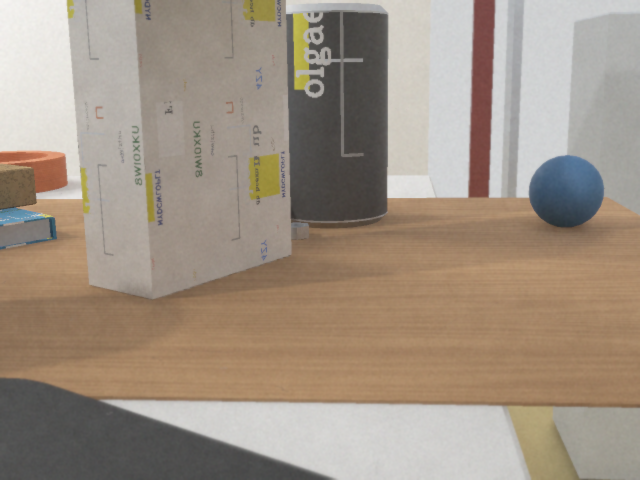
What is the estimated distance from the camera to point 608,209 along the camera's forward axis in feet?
1.596

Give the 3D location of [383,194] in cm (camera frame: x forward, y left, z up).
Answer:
(45.1, -3.7, 2.6)

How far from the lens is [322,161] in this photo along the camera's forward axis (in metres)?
0.429

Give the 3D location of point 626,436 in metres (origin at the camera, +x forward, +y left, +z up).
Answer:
(1.670, -0.654, -0.419)

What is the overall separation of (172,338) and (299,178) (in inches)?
7.42

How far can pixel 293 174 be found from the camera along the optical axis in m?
0.439

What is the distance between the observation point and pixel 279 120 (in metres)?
0.359

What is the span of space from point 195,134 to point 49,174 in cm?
32.4

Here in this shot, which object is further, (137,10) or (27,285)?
(27,285)

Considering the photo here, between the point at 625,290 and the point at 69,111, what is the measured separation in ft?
2.603

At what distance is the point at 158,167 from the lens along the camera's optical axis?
302 mm

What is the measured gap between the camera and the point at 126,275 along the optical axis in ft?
1.032

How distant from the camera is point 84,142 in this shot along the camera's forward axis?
0.315 m

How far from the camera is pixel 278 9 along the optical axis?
349 mm

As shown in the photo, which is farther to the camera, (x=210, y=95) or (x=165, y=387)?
(x=210, y=95)

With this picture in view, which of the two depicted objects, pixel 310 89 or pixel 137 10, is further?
pixel 310 89

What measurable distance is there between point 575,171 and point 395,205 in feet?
0.426

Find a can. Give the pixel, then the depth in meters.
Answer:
(337,113), 0.423 meters
